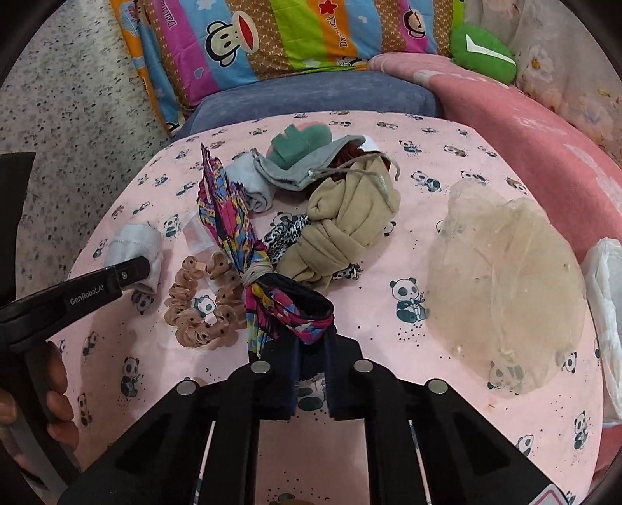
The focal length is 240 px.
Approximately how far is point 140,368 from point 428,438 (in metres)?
0.200

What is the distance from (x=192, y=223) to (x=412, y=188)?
230 millimetres

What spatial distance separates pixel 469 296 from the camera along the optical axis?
0.151 m

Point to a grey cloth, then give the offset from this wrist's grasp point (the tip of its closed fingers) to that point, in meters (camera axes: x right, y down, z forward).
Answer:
[303, 167], offset (-0.009, -0.112, 0.055)

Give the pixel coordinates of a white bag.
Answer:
[606, 303]

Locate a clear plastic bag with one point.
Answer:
[505,279]

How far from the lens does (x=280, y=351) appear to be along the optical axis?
0.091 meters

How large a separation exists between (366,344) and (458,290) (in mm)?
82

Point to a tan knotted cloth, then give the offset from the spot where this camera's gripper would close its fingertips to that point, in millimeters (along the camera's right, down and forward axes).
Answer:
[342,229], offset (17, -56, 15)

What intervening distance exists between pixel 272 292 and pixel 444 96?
0.715 metres

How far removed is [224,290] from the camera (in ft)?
0.507

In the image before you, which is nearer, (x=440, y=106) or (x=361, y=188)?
(x=361, y=188)

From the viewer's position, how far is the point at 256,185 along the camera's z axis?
0.203m

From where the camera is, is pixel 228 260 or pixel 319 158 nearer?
pixel 228 260

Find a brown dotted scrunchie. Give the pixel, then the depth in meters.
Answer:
(198,306), 0.174 meters

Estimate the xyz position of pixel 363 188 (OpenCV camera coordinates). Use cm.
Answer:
(3.2, -4.7, 14.6)

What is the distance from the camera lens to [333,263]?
14.7 cm

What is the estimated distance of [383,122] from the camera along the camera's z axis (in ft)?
1.113

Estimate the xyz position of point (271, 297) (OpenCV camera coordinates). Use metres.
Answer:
(-0.022, 0.019, 0.127)

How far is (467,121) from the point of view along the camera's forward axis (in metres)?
0.445

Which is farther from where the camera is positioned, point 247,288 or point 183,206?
point 183,206

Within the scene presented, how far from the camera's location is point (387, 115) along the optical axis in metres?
0.363

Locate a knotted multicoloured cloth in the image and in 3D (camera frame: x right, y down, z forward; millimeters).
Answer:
(233, 225), at (-53, -24, 153)
